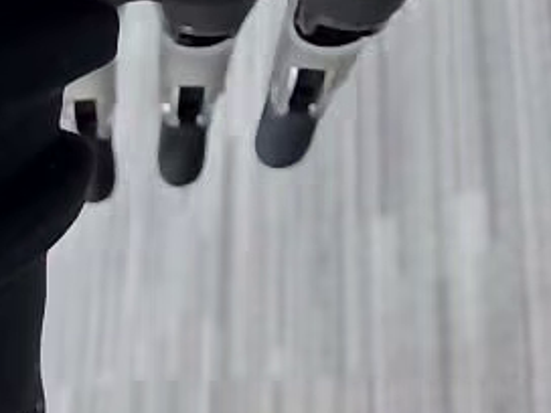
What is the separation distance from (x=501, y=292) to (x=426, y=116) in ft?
0.844

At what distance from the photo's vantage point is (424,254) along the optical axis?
84.9 cm

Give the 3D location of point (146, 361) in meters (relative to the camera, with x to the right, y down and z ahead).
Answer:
(-0.264, 0.325, 1.253)

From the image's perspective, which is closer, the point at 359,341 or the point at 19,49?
the point at 19,49

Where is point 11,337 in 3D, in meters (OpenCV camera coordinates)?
(-0.037, 0.019, 0.081)

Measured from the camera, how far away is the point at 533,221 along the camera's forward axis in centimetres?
76.2

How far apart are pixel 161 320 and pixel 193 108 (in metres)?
1.159

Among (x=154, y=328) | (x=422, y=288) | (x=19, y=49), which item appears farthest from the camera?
(x=154, y=328)

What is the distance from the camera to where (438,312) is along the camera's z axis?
816 mm

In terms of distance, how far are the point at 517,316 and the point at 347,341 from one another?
22.6 cm

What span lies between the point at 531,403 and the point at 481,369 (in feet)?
0.204

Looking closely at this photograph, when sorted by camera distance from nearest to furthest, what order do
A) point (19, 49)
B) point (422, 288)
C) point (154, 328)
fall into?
point (19, 49), point (422, 288), point (154, 328)

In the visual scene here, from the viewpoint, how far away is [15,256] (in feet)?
0.204

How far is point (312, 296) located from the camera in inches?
37.74

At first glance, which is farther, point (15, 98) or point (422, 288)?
point (422, 288)

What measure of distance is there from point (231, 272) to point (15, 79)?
1.072 m

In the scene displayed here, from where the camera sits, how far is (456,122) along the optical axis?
86.1 centimetres

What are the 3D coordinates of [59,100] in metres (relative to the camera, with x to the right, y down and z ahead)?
(-0.024, -0.012, 0.066)

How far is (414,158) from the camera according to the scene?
0.895m

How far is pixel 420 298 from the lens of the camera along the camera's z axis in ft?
2.743

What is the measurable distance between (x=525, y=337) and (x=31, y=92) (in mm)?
753

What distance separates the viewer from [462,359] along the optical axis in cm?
78.0
